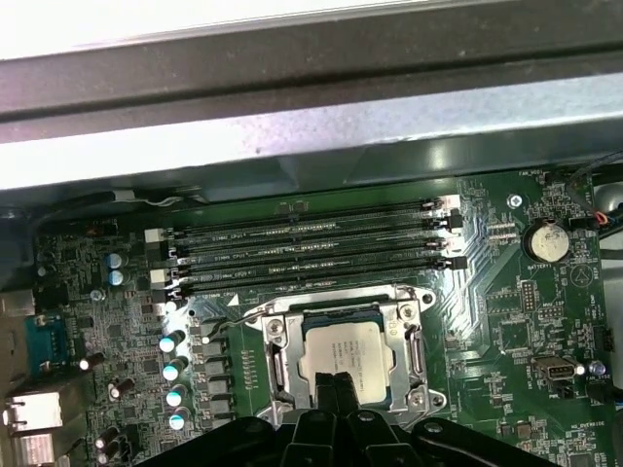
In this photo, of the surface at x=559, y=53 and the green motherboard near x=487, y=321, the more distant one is the green motherboard near x=487, y=321.
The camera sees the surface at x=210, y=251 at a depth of 8.0 inches.
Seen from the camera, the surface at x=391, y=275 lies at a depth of 8.0 inches.
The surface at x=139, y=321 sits 8.1 inches from the camera.
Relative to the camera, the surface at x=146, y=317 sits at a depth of 8.1 inches.
